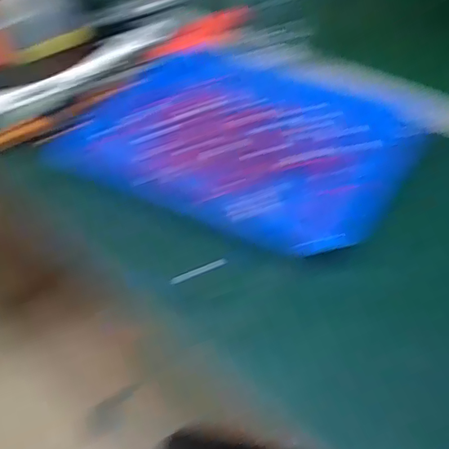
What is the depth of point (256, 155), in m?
0.513
